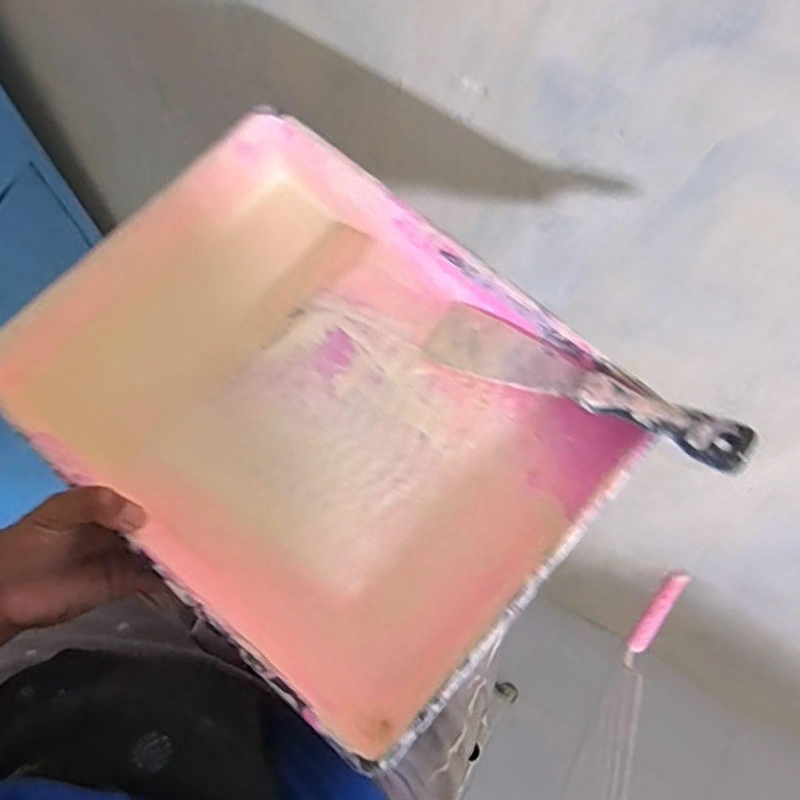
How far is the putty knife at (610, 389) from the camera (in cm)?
42.0
